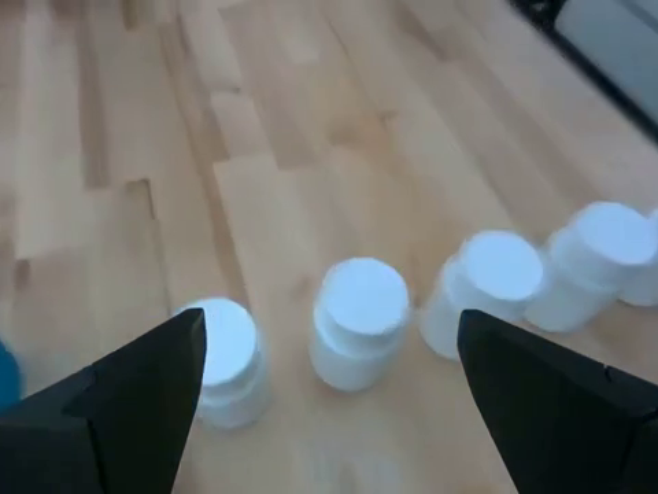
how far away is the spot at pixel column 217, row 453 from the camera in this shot 0.219 meters.
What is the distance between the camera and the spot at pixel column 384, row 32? 0.444 meters.
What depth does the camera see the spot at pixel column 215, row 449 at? 0.220 meters.
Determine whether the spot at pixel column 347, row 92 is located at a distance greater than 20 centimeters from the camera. Yes.
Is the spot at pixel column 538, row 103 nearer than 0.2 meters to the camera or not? No.
